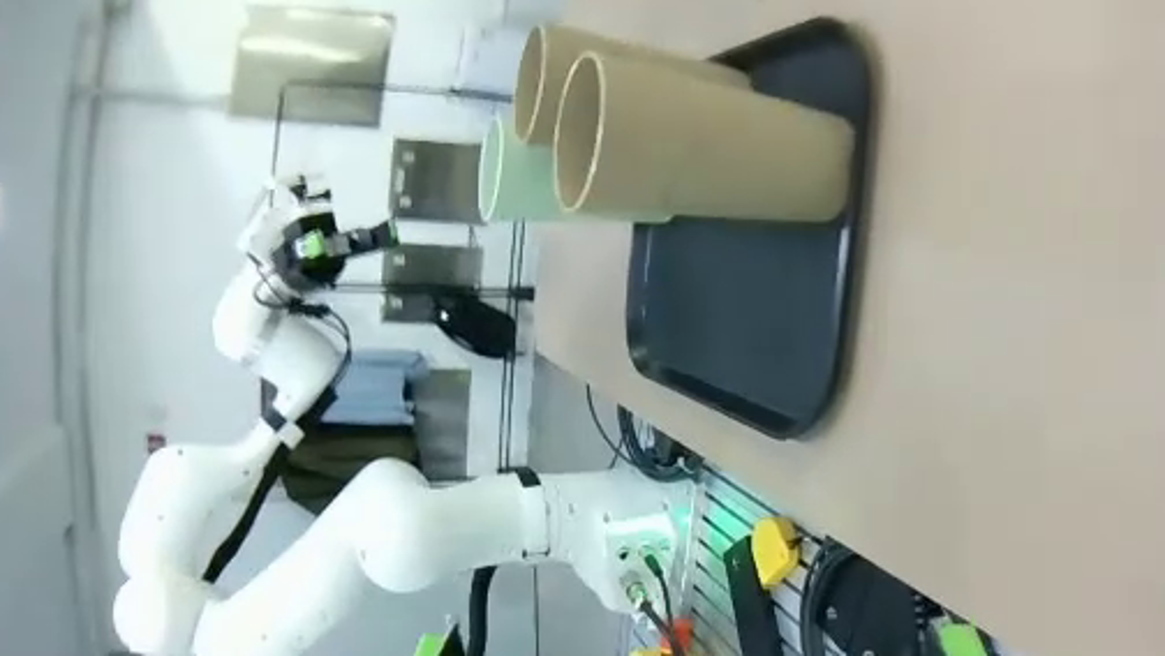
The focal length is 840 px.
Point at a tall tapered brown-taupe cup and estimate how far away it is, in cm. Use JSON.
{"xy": [662, 139], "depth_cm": 40.1}
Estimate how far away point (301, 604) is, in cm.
86.2
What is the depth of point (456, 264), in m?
4.204
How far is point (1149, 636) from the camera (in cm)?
28.2
